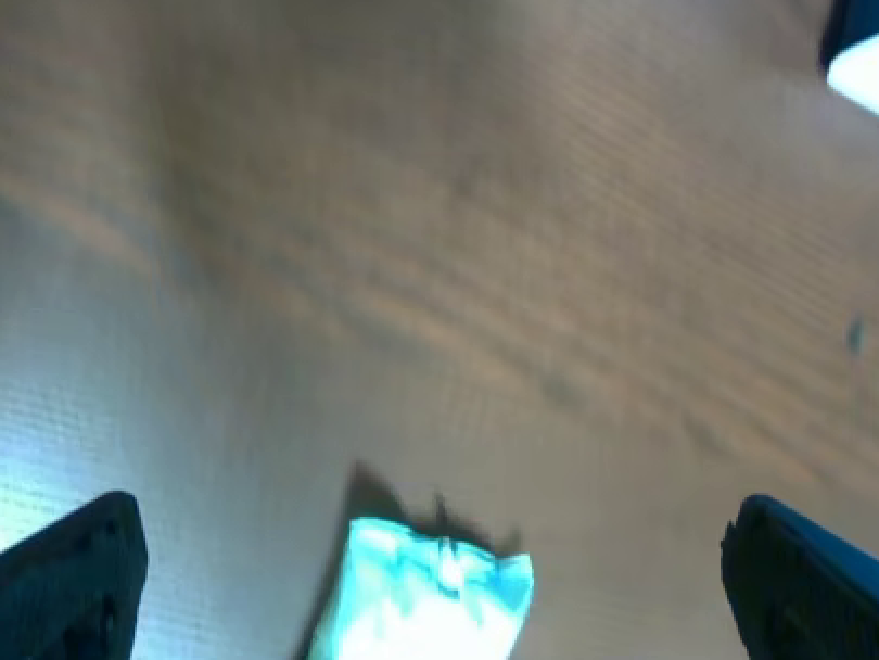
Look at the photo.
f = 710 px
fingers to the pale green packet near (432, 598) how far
From the fingertips, the distance to the pale green packet near (432, 598) comes to 7.3 inches.
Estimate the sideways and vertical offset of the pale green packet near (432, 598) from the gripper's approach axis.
In the gripper's own frame, pointing the fingers straight at the pale green packet near (432, 598) calls for a shift of 0.1 inches to the right and 5.8 inches down.
